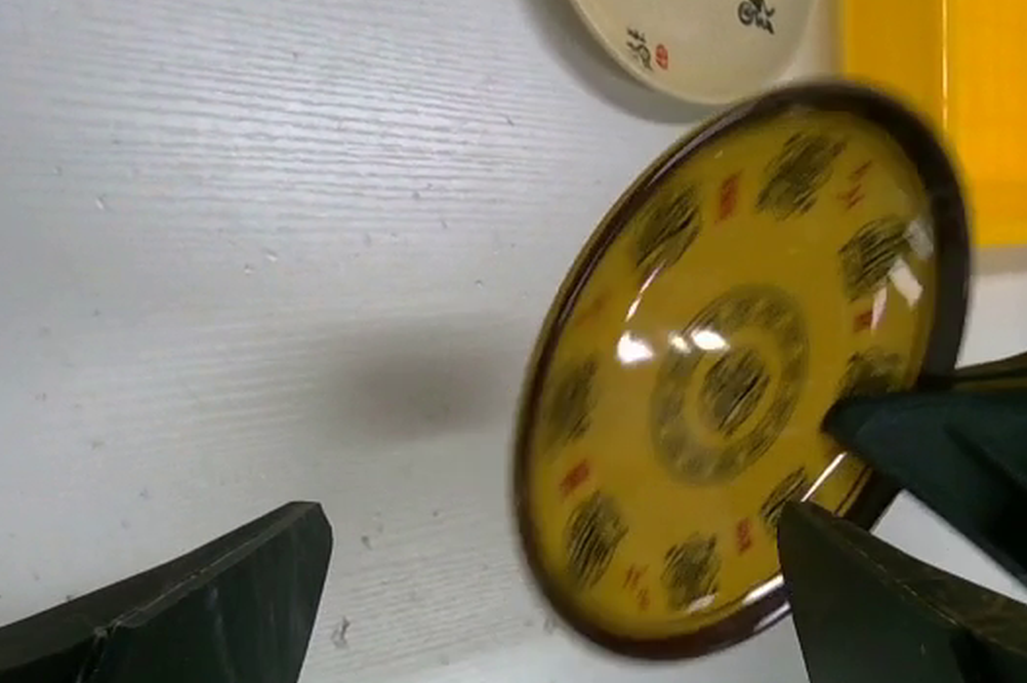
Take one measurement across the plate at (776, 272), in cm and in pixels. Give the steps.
Physical size: about 15.7 cm
Edges: (605, 645), (870, 90)
Size in pixels = sqrt((870 - 605)^2 + (645 - 90)^2) = 615 px
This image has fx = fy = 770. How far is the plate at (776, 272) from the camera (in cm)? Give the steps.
Depth = focal length * physical size / size in pixels = 770 * 15.7 / 615 = 19.7 cm
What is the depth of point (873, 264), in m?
0.217
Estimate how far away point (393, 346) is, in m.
0.281
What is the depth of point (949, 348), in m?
0.231
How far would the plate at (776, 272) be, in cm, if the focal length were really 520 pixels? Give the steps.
Depth = focal length * physical size / size in pixels = 520 * 15.7 / 615 = 13.3 cm
